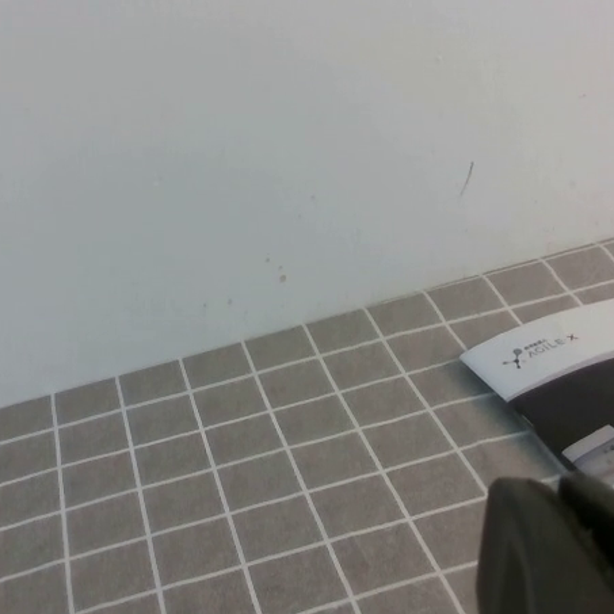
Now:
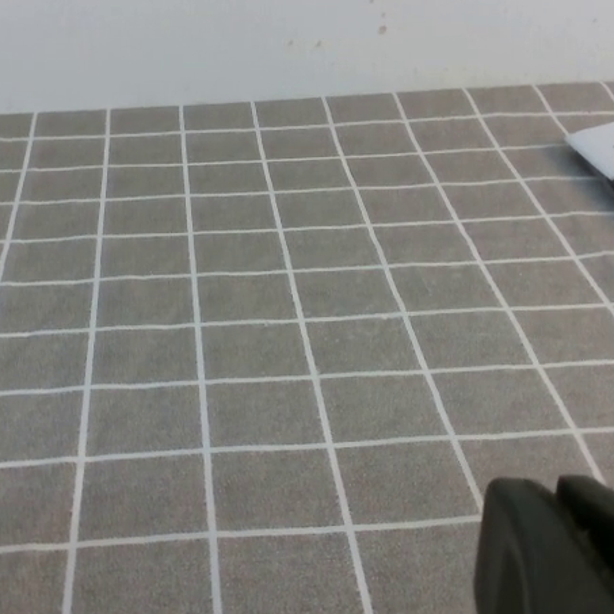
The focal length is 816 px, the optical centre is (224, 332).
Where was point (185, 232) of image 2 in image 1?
[143, 536]
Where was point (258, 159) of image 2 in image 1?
[195, 427]
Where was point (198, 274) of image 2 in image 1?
[162, 588]
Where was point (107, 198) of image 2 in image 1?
[67, 508]
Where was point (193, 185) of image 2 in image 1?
[142, 473]
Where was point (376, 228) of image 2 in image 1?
[312, 495]
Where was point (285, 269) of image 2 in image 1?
[239, 564]
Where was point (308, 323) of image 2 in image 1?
out of view
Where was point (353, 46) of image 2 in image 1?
[259, 297]
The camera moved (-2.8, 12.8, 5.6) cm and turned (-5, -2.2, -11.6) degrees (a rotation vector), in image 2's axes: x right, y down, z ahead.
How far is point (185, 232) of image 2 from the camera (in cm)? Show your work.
Same point in image 1: (143, 536)
Lens distortion: small
Corrected for the turn = (143, 536) rotated by (5, 2.2, 11.6) degrees = (144, 445)
Shift in y = 445 - 232 = 213 px
Pixels from centre = 445 - 332 = 113 px
Depth = (focal length * move down - pixels from centre * move ahead) / shift = (816 * 12.8 - 113 * 5.6) / 213 = (10444.8 - 632.8) / 213 = 9812 / 213 = 46.1 cm
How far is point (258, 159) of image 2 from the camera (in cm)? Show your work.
Same point in image 1: (195, 427)
Lens distortion: small
Corrected for the turn = (195, 427) rotated by (5, 2.2, 11.6) degrees = (215, 351)
Shift in y = 351 - 159 = 192 px
Pixels from centre = 351 - 332 = 19 px
Depth = (focal length * move down - pixels from centre * move ahead) / shift = (816 * 12.8 - 19 * 5.6) / 192 = (10444.8 - 106.4) / 192 = 10338.4 / 192 = 53.8 cm
